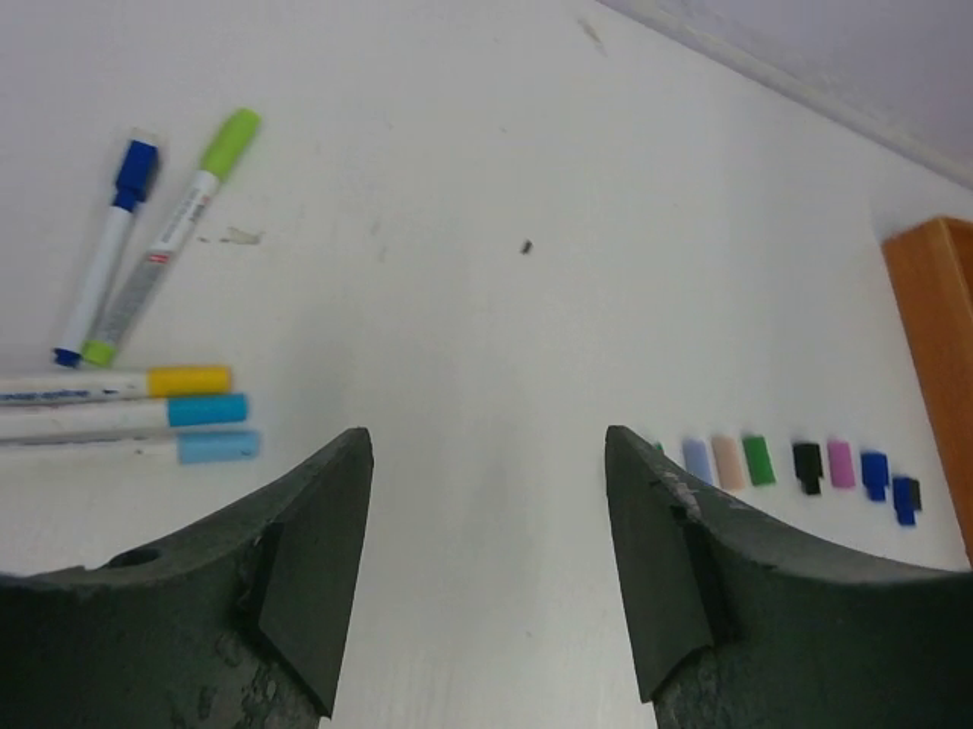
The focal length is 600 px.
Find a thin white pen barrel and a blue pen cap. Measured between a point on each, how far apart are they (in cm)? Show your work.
Thin white pen barrel: pixel (93, 295), depth ≈ 24.3 cm
Blue pen cap: pixel (218, 409), depth ≈ 24.6 cm
Difference across the image ≈ 7.0 cm
Depth difference = 24.6 − 24.3 = 0.3 cm
Total distance = √(difference across the image² + depth difference²) = √(7.0² + 0.3²) = 7.0 cm
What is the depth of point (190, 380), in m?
0.245
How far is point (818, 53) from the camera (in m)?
0.463
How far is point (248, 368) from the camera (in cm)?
26.3
